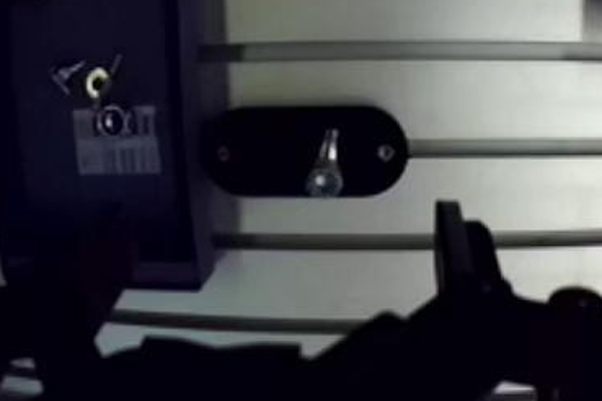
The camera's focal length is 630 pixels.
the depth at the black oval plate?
Roughly 30.8 cm
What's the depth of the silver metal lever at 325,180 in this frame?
Roughly 27.1 cm
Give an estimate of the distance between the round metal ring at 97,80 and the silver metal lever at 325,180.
Roughly 14.2 cm
